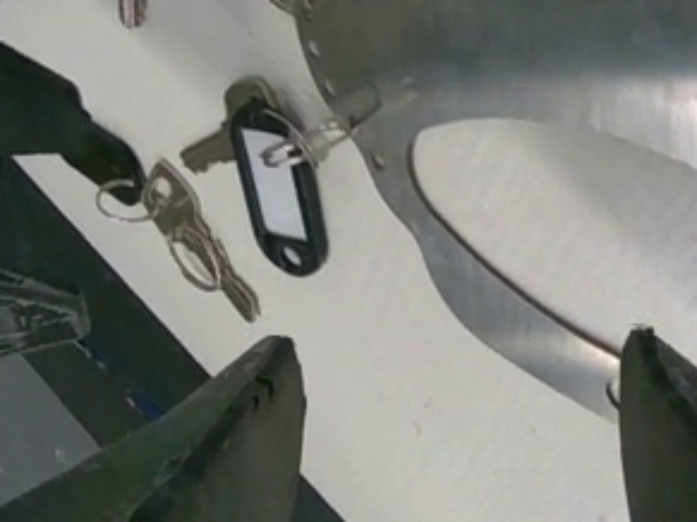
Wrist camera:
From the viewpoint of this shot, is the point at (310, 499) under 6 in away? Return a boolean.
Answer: false
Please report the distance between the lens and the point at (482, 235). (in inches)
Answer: 8.7 in
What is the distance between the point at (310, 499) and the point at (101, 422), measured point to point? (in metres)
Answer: 0.140 m
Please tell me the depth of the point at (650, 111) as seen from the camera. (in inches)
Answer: 6.7 in
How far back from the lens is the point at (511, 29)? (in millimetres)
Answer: 184 mm
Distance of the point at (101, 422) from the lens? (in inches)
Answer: 17.6 in
